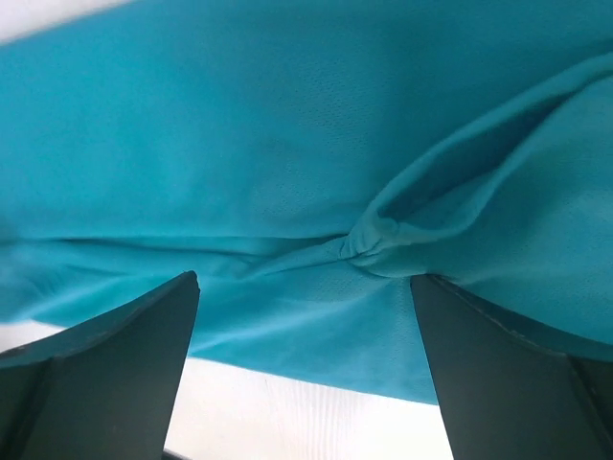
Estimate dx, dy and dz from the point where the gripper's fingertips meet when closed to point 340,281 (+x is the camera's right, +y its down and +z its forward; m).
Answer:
(0.015, 0.006, 0.028)

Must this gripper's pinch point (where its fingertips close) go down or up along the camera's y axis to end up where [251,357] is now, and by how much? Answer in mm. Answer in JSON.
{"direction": "down", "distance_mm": 62}

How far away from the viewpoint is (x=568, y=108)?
0.125 m

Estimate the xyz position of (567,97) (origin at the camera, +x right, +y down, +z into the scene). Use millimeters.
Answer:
(87, -45, 126)

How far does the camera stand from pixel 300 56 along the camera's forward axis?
0.511ft

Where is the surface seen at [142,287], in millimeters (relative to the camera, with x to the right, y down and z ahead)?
(-107, 36, 234)

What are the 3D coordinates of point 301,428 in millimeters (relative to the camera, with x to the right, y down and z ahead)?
(-8, 156, 292)

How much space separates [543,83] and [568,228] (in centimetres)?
5.3

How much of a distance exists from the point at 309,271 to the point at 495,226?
8.6 cm

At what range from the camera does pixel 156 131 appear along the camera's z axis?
0.642 ft

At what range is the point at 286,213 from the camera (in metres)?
0.182

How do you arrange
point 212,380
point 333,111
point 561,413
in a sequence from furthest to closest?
1. point 212,380
2. point 333,111
3. point 561,413

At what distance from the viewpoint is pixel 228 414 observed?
32.4 centimetres

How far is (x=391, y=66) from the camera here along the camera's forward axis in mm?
146

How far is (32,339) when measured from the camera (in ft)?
1.297

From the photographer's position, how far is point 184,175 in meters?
0.198

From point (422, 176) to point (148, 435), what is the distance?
0.129 metres

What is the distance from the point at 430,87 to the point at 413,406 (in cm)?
18.8

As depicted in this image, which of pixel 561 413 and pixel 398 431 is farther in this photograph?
pixel 398 431

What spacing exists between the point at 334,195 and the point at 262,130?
0.148ft

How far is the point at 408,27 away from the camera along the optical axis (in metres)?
0.137

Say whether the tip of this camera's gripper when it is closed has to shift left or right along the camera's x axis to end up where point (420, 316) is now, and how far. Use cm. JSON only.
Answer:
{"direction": "right", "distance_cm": 4.3}

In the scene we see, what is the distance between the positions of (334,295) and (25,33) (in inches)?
8.08

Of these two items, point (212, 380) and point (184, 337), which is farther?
point (212, 380)

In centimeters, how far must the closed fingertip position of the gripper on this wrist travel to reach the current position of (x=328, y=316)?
5.4

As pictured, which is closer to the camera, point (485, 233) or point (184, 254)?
point (485, 233)

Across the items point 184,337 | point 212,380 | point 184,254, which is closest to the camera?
point 184,337
